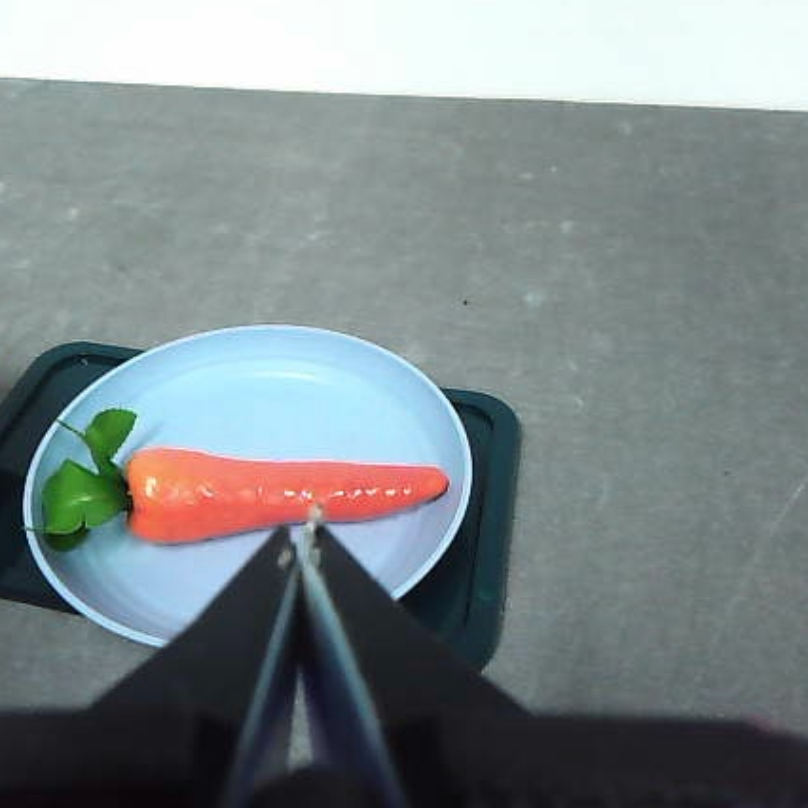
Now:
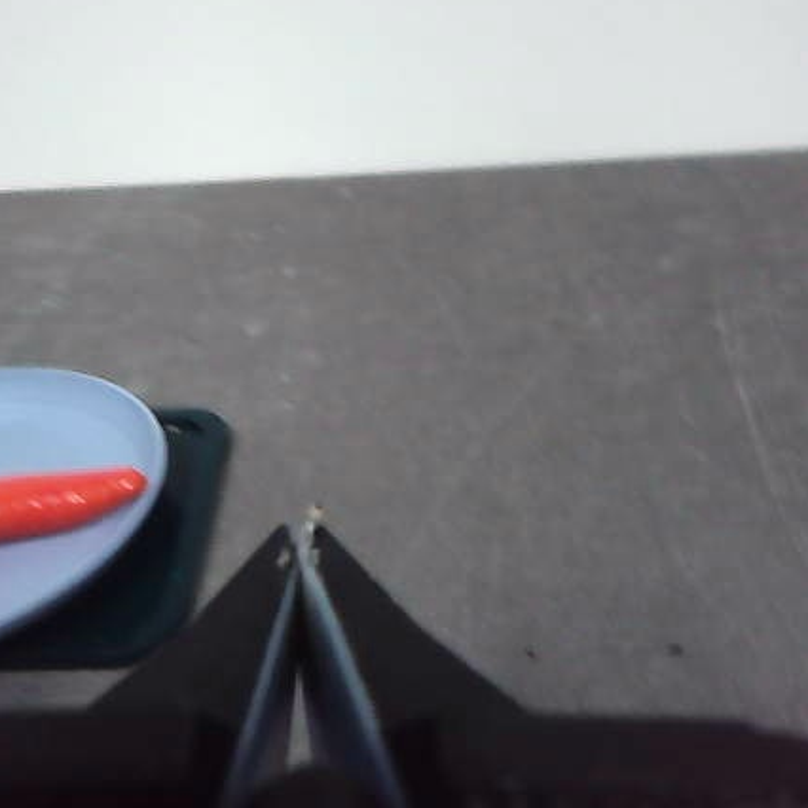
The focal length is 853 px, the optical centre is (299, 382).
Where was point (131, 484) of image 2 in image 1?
[434, 485]
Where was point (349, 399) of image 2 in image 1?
[648, 402]
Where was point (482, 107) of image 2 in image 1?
[804, 42]
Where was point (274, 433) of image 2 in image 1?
[566, 433]
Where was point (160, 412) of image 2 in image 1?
[450, 397]
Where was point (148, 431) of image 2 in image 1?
[448, 425]
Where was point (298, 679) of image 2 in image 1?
on the gripper
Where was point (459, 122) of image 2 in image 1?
[773, 57]
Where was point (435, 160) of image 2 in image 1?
[732, 96]
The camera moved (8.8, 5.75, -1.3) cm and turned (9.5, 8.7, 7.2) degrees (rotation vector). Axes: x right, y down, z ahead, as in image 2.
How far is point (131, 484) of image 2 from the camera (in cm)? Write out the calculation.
Match in image 1: (434, 485)
Lens distortion: small
Without the rotation = (434, 485) rotated by (-9.5, -8.7, -7.2) degrees = (327, 620)
Shift in x = 327 − 131 = 196 px
Pixels from centre = 327 − 299 = 28 px
Depth = (focal length × move right − pixels from centre × move ahead) ÷ shift = (853 × 8.8 − 28 × (-1.3)) ÷ 196 = (7506.4 − (-36.4)) ÷ 196 = 7542.8 ÷ 196 = 38.5 cm
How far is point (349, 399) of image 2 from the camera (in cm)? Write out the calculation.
Match in image 1: (648, 402)
Lens distortion: small
Without the rotation = (648, 402) rotated by (-9.5, -8.7, -7.2) degrees = (517, 506)
Shift in x = 517 − 349 = 168 px
Pixels from centre = 517 − 299 = 218 px
Depth = (focal length × move right − pixels from centre × move ahead) ÷ shift = (853 × 8.8 − 218 × (-1.3)) ÷ 168 = (7506.4 − (-283.4)) ÷ 168 = 7789.8 ÷ 168 = 46.4 cm
